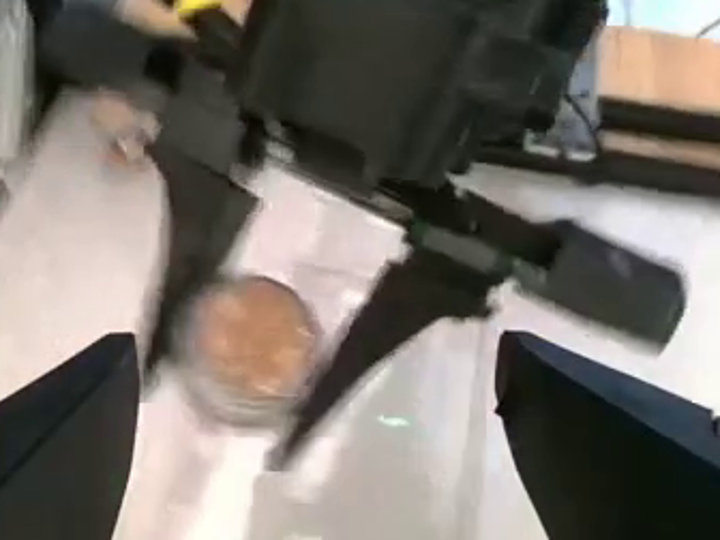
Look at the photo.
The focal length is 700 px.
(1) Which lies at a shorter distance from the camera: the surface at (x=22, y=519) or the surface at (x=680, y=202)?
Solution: the surface at (x=22, y=519)
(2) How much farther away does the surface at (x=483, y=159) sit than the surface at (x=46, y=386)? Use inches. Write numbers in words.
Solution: nineteen inches
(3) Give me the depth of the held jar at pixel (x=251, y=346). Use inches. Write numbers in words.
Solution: seven inches
